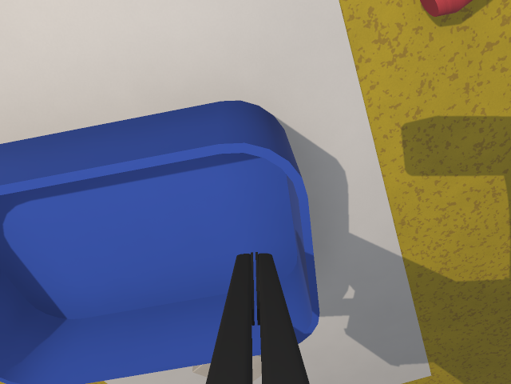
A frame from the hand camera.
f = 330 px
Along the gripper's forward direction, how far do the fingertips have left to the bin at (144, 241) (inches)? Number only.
2.3
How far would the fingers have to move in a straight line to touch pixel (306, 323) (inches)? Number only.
3.1
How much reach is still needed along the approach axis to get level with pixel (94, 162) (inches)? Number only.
0.6
